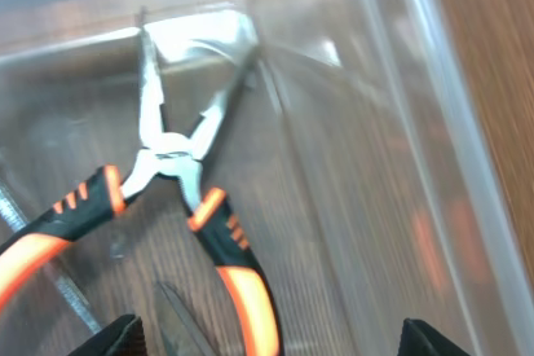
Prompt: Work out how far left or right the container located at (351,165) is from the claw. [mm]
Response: right: 34 mm

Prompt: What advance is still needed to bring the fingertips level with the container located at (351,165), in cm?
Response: 9.9 cm

